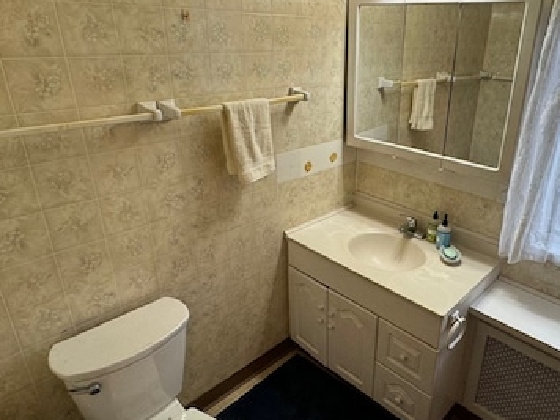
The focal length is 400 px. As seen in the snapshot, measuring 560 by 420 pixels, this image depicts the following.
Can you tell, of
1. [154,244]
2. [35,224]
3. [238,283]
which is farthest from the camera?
[238,283]

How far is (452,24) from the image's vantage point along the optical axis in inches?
59.5

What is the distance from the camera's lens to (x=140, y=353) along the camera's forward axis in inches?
57.3

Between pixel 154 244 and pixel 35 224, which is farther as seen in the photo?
pixel 154 244

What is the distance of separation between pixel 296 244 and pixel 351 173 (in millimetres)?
539

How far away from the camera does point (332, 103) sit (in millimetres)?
1920

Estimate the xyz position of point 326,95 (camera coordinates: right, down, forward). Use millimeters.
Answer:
(238, -553, 1880)

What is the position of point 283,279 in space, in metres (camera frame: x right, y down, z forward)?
(0.05, 0.35, 2.11)

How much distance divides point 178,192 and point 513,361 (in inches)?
57.8

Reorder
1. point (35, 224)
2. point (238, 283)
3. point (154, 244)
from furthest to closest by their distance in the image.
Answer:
point (238, 283)
point (154, 244)
point (35, 224)

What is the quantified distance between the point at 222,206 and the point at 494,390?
4.57 feet

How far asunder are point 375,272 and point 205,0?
3.95ft

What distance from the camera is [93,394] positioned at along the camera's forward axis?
1428 millimetres

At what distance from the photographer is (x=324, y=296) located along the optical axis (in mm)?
1892

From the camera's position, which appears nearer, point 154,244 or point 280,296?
point 154,244

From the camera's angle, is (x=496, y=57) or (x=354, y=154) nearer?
(x=496, y=57)

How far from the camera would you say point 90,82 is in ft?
4.34

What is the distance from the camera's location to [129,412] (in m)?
1.52

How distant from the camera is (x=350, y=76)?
1897 millimetres

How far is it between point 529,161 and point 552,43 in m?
0.41

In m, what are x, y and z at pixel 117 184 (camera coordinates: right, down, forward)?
(-0.52, -0.09, 1.46)

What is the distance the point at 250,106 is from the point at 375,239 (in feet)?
3.02

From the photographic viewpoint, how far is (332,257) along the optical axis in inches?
70.1
